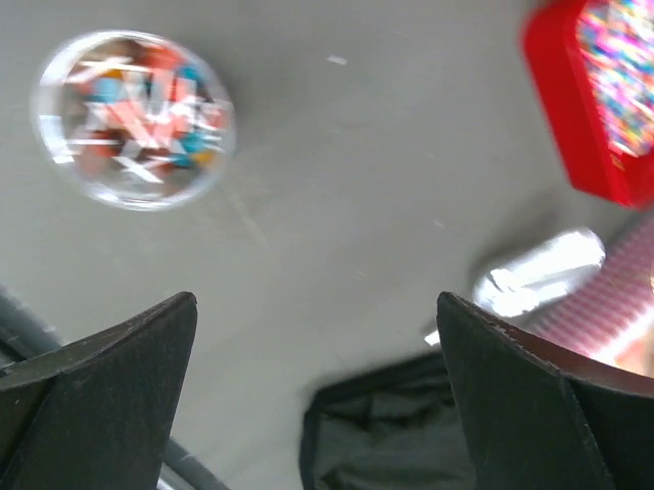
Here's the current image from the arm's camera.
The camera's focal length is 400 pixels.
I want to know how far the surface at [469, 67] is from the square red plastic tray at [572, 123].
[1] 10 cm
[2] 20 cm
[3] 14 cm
[1]
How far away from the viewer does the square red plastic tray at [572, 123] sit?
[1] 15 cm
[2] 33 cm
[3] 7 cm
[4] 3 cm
[2]
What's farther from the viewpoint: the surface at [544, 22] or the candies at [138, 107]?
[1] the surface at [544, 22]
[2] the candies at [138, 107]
[1]
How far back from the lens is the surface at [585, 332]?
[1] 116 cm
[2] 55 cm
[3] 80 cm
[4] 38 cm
[4]
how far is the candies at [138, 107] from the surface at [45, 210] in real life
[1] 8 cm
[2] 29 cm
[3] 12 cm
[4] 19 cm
[3]
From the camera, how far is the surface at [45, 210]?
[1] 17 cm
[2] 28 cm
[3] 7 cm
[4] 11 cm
[2]
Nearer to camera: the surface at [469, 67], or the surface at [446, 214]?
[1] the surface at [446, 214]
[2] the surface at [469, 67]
[2]
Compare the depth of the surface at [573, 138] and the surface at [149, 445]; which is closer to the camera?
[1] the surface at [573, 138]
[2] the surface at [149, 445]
[2]
